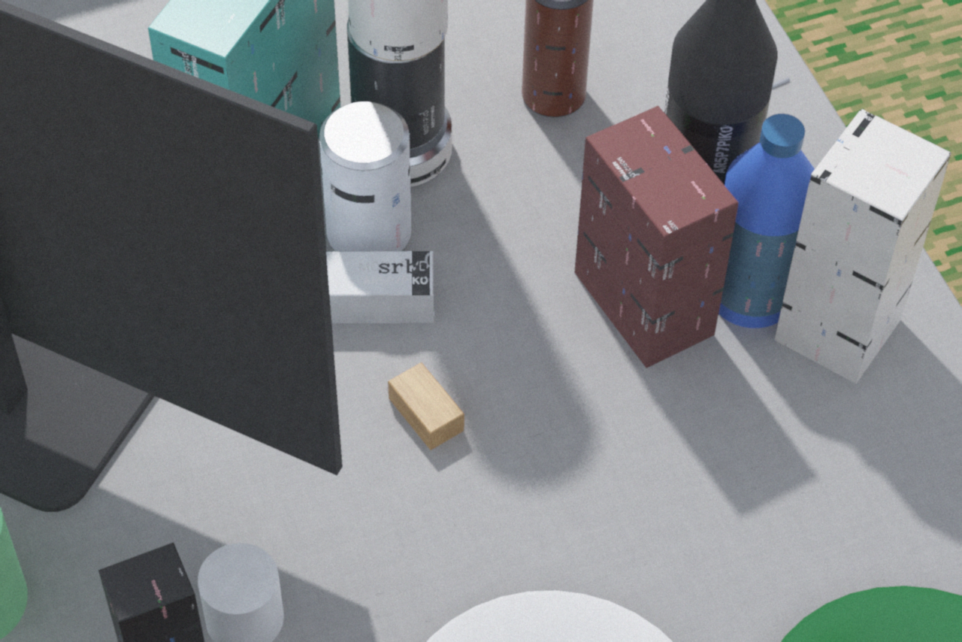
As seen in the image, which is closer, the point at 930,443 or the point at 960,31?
the point at 930,443

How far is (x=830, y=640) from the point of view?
1.442 m

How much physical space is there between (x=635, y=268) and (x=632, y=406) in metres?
0.110

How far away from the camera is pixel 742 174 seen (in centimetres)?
150.2

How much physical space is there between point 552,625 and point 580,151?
0.434m

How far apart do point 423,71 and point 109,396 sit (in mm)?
336

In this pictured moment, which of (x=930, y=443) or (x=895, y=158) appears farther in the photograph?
(x=930, y=443)

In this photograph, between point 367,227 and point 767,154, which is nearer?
point 767,154

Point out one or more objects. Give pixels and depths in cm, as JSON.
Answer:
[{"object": "cylinder", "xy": [240, 595], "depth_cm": 140.6}, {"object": "block", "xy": [426, 406], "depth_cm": 153.4}]

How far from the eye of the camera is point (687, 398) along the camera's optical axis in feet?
5.151

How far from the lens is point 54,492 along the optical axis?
1.504 metres

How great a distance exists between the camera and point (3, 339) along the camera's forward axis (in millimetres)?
1487

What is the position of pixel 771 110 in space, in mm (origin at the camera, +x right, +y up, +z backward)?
(238, 173, -1736)

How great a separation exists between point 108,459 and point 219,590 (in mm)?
172

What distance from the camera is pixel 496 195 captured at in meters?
1.680

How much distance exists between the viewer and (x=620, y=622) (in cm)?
144.3

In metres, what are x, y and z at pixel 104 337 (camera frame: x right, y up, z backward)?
(-0.256, -0.012, -1.438)

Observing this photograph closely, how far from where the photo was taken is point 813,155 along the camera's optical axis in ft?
5.604
